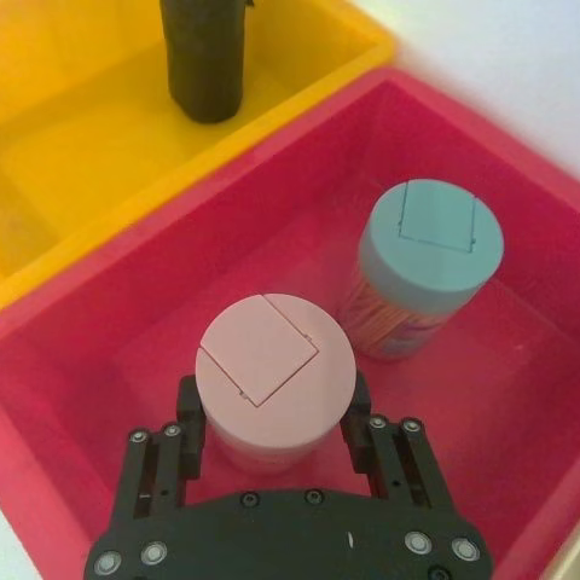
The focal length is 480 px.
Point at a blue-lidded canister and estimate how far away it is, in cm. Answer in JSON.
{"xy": [434, 248], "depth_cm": 17.0}
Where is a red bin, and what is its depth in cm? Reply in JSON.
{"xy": [50, 400], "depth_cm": 21.5}
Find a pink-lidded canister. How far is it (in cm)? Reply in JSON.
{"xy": [277, 378], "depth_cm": 15.4}
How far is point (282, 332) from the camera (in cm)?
15.9
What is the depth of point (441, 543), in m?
0.10
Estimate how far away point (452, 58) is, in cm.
23.1
